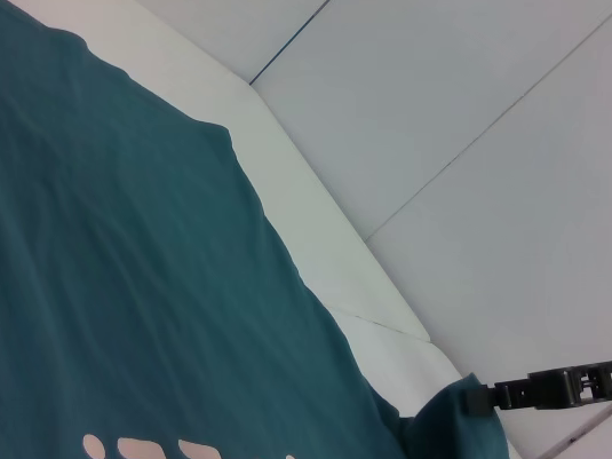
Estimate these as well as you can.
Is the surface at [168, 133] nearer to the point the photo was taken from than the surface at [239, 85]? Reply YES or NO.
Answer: YES
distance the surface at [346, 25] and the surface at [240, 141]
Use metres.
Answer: approx. 0.341 m
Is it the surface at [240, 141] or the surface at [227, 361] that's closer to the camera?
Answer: the surface at [227, 361]
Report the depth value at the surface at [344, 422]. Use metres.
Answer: approx. 0.519 m
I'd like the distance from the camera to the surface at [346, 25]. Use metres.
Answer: approx. 1.109 m
